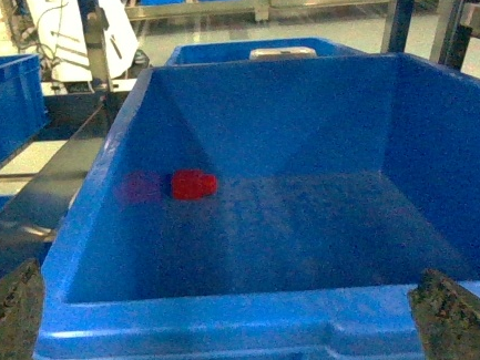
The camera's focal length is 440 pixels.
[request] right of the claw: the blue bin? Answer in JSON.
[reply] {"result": true}
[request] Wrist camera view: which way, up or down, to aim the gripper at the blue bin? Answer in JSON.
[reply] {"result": "down"}
